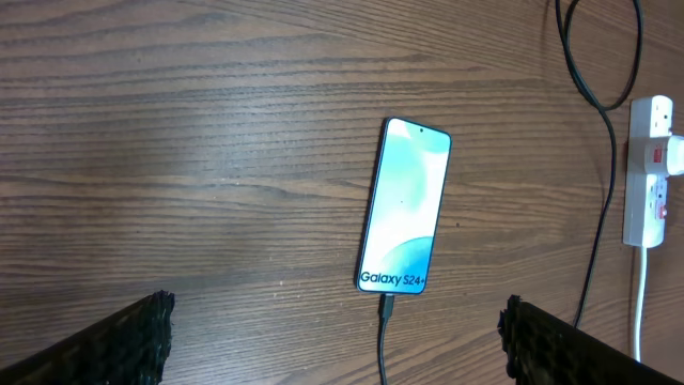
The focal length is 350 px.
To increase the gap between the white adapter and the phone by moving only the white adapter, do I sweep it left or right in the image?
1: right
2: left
1
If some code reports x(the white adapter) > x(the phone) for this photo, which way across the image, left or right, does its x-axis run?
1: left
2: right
2
